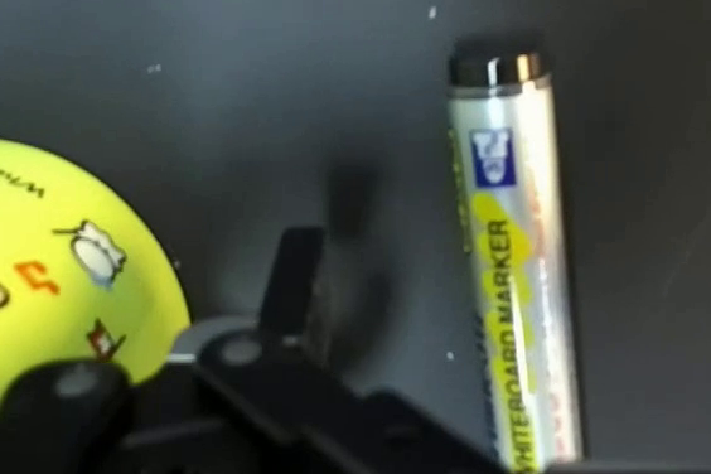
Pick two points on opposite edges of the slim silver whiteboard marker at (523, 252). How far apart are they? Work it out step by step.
Physical size ≈ 1.8 cm
Endpoints: (470, 258), (565, 249)
Size in the image = √((565 - 470)² + (258 - 249)²) = 95 px
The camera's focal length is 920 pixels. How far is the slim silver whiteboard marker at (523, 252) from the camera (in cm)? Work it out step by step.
Distance from the camera = focal length · physical size / size in the image = 920 · 1.8 / 95 = 17.4 cm
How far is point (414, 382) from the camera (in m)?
0.190
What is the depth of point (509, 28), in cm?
17.1
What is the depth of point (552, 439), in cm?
17.5
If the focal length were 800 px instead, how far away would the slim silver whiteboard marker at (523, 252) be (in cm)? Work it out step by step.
Distance from the camera = focal length · physical size / size in the image = 800 · 1.8 / 95 = 15.2 cm
